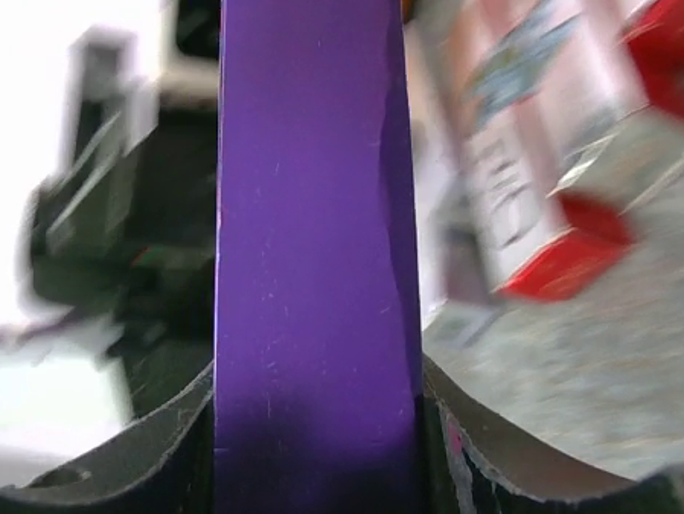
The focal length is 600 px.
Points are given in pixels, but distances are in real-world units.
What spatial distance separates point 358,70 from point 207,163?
0.517 ft

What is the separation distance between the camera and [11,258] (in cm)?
67.8

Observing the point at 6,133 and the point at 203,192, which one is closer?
the point at 203,192

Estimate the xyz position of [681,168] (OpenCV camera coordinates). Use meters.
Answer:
(0.134, -0.035, 0.235)

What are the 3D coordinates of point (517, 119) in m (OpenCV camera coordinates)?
(0.082, -0.064, 0.282)

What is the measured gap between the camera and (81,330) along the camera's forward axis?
351 millimetres

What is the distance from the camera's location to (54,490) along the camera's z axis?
0.063 metres

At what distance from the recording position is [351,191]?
0.116 metres

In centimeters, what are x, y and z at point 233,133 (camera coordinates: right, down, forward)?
(-2.1, -2.4, 11.8)

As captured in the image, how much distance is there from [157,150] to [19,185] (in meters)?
0.502

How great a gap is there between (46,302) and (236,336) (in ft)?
0.891

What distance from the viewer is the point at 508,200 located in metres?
0.279

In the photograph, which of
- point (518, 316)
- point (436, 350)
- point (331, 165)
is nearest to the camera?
point (331, 165)

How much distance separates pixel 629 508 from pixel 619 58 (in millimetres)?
222

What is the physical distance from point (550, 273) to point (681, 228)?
0.054m

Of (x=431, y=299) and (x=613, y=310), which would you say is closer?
(x=613, y=310)

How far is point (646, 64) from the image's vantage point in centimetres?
22.9

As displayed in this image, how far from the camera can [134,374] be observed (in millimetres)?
348

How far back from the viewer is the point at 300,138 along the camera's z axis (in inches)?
4.67

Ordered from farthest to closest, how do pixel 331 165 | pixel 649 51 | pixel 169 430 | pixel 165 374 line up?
pixel 165 374
pixel 649 51
pixel 331 165
pixel 169 430

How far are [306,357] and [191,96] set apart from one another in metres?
0.216

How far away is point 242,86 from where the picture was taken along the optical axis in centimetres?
12.1
